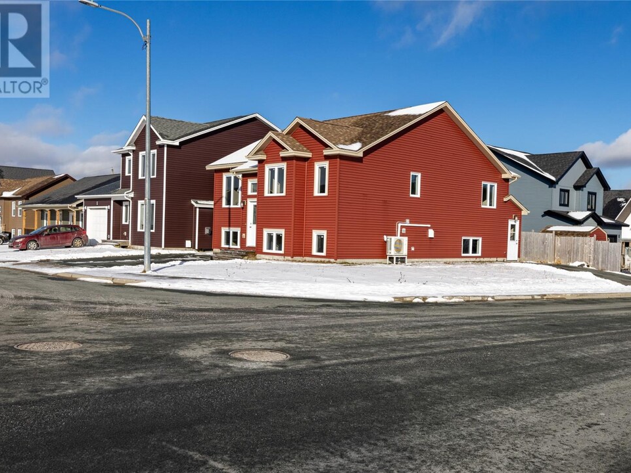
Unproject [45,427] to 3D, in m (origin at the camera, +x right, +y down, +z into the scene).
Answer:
(-2.31, 1.63, 5.25)

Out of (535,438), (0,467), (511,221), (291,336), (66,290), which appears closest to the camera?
(0,467)

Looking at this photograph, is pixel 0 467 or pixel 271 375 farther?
pixel 271 375

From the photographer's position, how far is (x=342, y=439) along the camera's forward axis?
5.19m

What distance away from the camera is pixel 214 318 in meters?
12.2

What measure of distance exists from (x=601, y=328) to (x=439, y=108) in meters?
23.7

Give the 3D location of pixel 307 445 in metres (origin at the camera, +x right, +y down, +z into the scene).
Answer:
(-0.07, 1.72, 5.02)

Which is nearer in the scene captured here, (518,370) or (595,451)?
(595,451)

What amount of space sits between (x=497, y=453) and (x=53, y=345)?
21.2ft

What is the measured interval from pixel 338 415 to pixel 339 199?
2476 centimetres

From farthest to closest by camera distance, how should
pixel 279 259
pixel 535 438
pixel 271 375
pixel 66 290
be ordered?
pixel 279 259, pixel 66 290, pixel 271 375, pixel 535 438

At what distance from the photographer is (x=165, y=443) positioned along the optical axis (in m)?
4.98

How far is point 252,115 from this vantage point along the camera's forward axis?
4418 centimetres

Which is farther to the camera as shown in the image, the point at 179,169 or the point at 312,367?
the point at 179,169

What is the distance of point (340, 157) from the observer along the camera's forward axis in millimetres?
30317

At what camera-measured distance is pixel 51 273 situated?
2375cm

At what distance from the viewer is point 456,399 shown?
21.6 ft

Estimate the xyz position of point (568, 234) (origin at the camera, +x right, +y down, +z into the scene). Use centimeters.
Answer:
(1978, -18, 4751)

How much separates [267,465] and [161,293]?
42.7ft

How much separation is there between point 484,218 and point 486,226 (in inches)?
22.4

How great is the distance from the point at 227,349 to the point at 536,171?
49278 mm

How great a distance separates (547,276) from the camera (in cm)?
2846

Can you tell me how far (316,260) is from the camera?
102 ft
